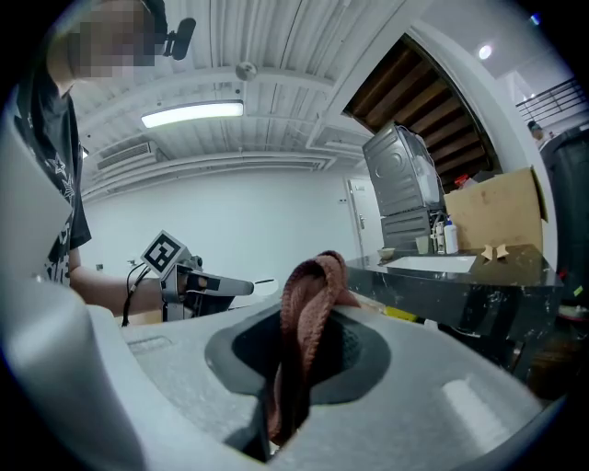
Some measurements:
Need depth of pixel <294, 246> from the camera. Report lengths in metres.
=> 2.53 metres
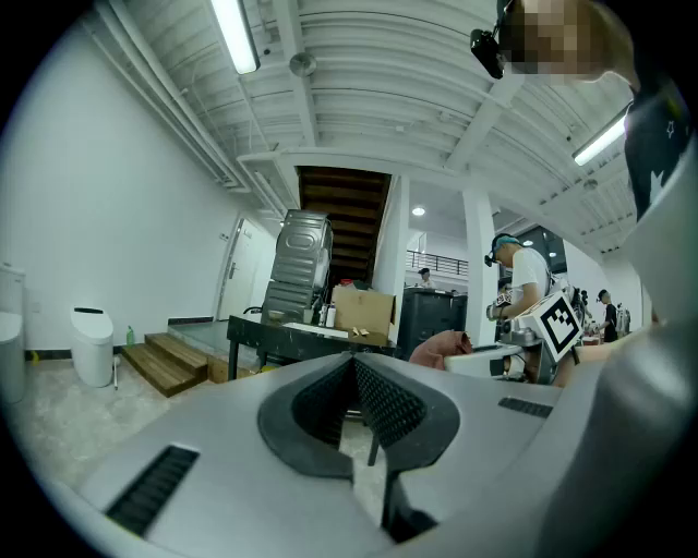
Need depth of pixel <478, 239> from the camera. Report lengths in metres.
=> 1.51 metres
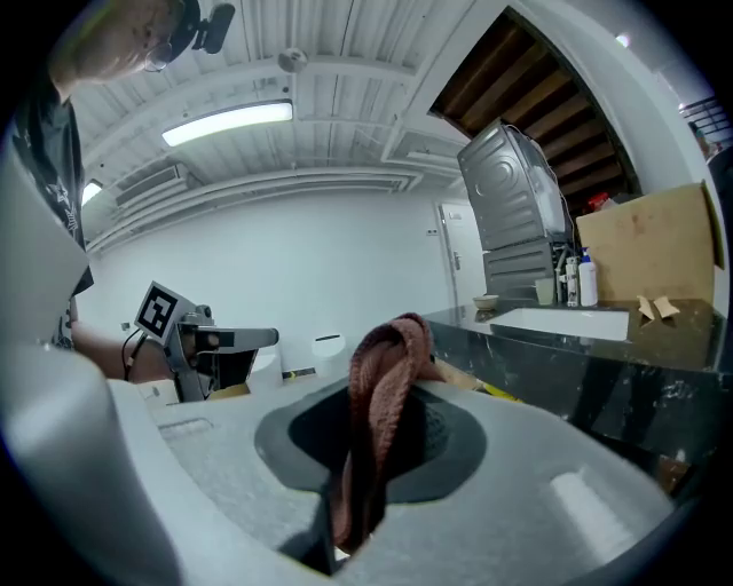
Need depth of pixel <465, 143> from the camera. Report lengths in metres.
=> 1.67 metres
